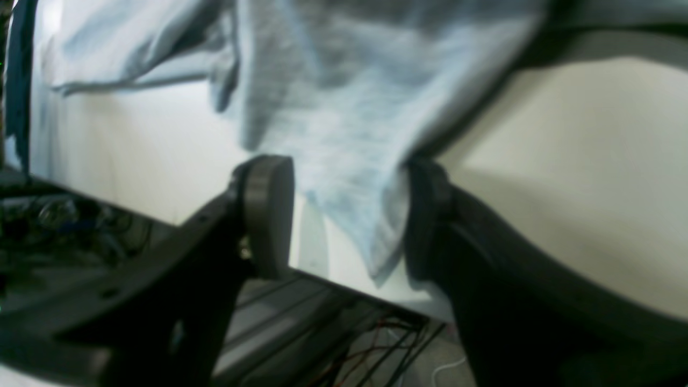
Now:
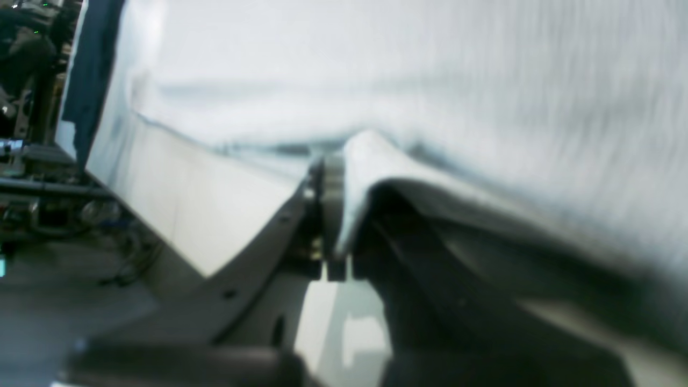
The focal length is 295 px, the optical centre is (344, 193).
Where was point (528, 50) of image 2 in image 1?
out of view
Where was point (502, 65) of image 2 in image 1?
out of view
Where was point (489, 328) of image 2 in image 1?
on the gripper
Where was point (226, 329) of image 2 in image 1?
on the gripper
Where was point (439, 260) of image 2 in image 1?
on the gripper
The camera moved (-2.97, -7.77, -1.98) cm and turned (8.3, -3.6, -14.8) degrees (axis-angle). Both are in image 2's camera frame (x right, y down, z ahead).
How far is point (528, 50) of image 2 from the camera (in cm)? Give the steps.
Match in image 1: out of view, so can't triangulate
Depth: about 12.4 cm
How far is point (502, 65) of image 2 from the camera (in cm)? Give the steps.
Match in image 1: out of view, so can't triangulate
Depth: about 13.0 cm
